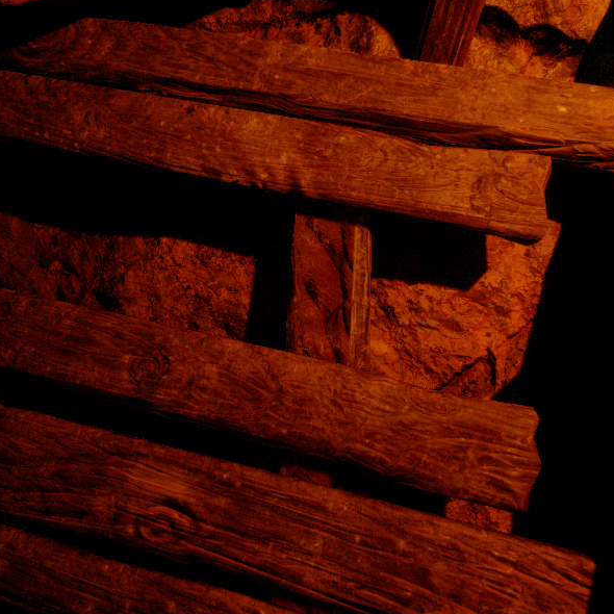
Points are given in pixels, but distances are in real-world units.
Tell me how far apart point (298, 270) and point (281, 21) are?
1.19 meters

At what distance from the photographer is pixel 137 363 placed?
90cm

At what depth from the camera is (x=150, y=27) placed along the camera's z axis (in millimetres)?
1123

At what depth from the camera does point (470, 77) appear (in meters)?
1.01

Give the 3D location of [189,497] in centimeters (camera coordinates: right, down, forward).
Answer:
(-29, 48, 84)

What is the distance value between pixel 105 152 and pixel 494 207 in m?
1.18

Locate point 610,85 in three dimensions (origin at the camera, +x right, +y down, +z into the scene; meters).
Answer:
(1.23, -0.90, 1.33)

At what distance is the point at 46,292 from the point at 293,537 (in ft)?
4.58

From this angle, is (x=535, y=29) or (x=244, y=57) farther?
(x=535, y=29)

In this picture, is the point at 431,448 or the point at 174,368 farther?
the point at 174,368

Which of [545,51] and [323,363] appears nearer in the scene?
[323,363]

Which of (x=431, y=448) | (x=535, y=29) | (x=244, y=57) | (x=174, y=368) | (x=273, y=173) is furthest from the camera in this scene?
(x=535, y=29)

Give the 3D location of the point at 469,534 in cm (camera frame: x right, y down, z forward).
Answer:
(39, 54, 79)

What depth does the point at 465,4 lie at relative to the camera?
1029 mm

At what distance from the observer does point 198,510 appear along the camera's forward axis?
0.84m

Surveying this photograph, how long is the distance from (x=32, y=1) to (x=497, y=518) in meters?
2.57

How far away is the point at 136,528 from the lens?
0.84 meters

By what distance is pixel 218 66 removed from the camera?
1075mm

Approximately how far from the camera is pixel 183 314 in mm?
1279

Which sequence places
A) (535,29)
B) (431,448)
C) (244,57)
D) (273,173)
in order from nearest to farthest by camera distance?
1. (431,448)
2. (273,173)
3. (244,57)
4. (535,29)

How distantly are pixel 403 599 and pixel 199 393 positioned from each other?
0.69 metres

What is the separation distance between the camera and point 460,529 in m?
0.80

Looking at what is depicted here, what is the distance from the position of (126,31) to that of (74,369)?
111cm
